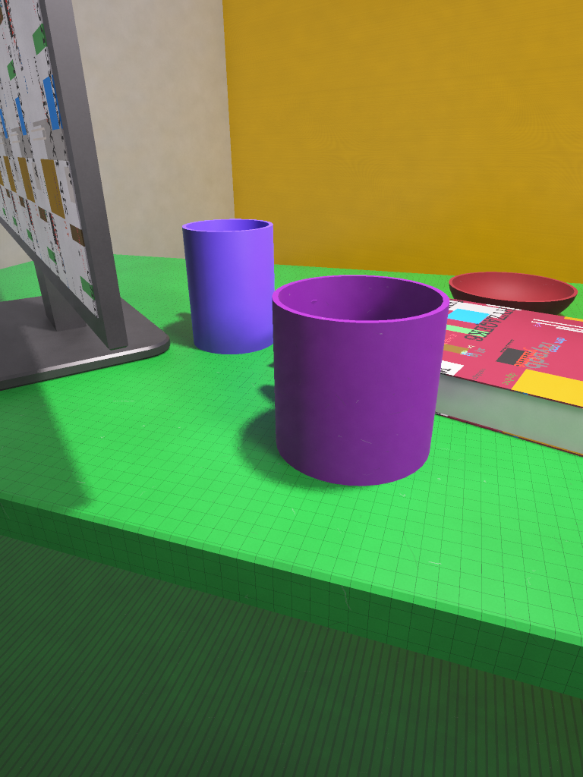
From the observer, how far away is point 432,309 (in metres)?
0.26

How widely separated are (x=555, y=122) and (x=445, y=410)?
9.993 feet

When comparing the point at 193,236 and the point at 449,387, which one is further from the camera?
the point at 193,236

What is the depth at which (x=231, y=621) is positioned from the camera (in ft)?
4.17

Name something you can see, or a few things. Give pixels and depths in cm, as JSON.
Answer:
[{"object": "bowl", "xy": [514, 290], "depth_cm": 51.6}]

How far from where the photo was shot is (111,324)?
0.655 feet

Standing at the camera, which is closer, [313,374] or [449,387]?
[313,374]

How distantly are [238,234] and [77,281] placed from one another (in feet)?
0.55

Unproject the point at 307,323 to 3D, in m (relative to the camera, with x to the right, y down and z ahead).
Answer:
(0.007, -0.029, 0.220)

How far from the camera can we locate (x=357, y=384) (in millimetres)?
223

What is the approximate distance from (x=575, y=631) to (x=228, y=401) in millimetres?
226

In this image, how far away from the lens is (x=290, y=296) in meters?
0.27

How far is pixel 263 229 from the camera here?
14.86 inches

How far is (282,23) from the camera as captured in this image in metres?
3.55

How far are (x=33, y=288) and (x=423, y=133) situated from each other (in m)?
3.16

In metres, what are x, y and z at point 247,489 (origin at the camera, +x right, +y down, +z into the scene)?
(-0.022, 0.050, 0.246)

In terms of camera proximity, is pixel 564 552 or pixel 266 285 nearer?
pixel 564 552

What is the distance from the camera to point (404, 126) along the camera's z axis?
320.2cm
